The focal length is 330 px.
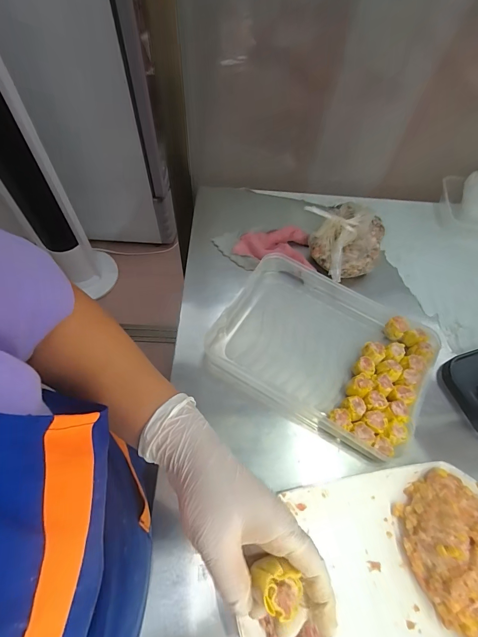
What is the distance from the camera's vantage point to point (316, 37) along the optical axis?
0.970m

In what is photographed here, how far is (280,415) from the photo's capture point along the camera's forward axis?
1.498ft

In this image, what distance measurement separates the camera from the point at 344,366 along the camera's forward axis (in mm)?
496

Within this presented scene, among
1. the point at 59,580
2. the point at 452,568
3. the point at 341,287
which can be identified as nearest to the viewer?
the point at 59,580

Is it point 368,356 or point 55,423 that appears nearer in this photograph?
point 55,423

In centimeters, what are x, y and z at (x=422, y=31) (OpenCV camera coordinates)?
(39.4, -61.8, 70.2)

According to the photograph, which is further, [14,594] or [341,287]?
[341,287]

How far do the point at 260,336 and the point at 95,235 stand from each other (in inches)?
52.22

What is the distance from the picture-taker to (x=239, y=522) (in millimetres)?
203

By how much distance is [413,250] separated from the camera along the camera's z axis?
63.1 centimetres

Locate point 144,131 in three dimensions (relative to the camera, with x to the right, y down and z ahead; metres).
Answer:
(-0.345, -0.688, 1.195)

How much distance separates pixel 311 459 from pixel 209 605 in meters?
0.312

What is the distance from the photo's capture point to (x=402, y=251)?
622 millimetres

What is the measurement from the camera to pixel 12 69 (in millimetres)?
916

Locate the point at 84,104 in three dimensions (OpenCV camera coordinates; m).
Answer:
(-0.472, -0.655, 0.998)

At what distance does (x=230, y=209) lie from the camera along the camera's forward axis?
0.694 metres

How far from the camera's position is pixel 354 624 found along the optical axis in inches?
13.48

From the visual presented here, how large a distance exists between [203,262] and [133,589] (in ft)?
1.493

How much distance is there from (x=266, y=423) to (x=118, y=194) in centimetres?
126.4

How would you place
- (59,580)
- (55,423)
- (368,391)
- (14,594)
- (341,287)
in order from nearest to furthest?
(14,594), (59,580), (55,423), (368,391), (341,287)

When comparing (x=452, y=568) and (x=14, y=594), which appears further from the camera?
(x=452, y=568)

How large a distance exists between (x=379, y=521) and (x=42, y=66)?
1.245 m
